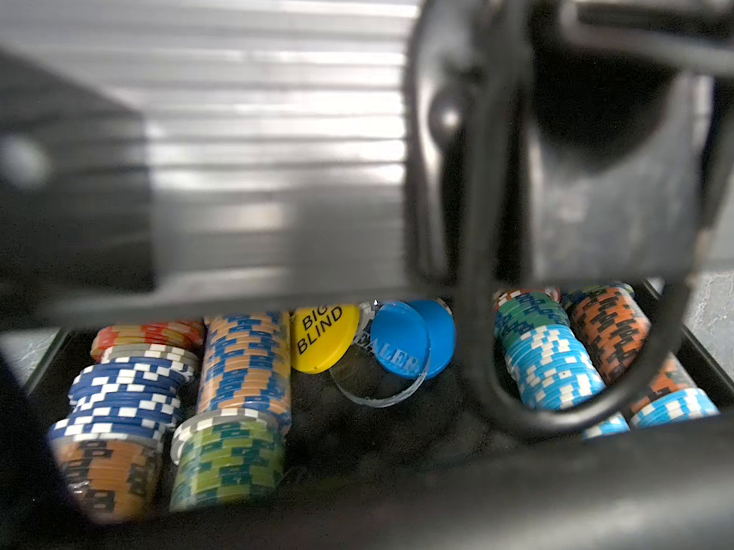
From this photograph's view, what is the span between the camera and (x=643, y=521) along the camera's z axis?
4.8cm

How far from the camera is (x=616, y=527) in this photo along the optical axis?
4.8cm

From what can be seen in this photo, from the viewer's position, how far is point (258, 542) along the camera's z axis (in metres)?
0.06

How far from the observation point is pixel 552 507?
51mm

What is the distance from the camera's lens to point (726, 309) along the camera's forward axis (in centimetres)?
26.9

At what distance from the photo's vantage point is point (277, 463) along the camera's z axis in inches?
6.02

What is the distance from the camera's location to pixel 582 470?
0.175 ft

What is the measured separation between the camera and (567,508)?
5.0cm
